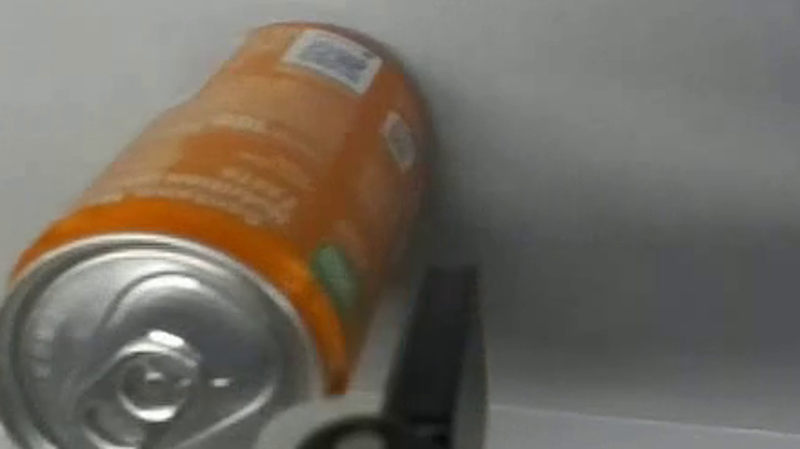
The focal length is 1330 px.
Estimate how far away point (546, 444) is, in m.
0.33
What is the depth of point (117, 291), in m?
0.20
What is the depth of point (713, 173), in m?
0.30
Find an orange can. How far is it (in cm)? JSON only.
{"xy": [186, 309], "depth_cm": 20.5}
